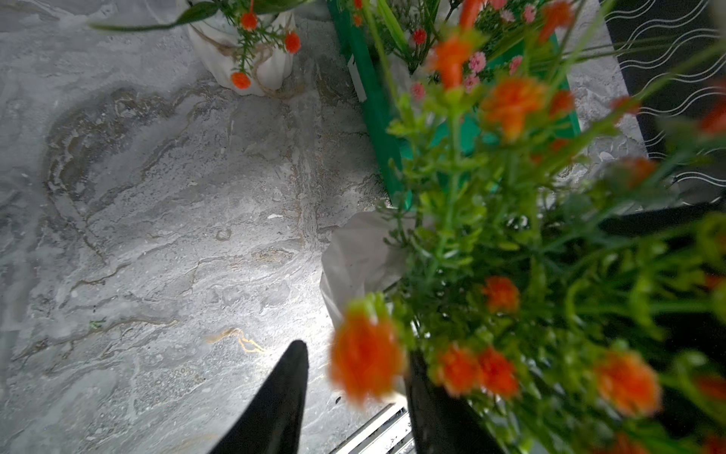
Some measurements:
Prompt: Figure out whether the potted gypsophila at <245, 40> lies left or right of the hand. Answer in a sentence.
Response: Horizontally, the potted gypsophila at <245, 40> is offset from the gripper to the left.

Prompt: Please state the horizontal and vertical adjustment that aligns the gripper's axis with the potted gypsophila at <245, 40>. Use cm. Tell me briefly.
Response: Move 7.7 centimeters left and 11.0 centimeters up.

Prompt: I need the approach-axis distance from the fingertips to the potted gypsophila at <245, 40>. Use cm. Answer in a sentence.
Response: The axial distance from the jaws to the potted gypsophila at <245, 40> is 14.6 centimeters.

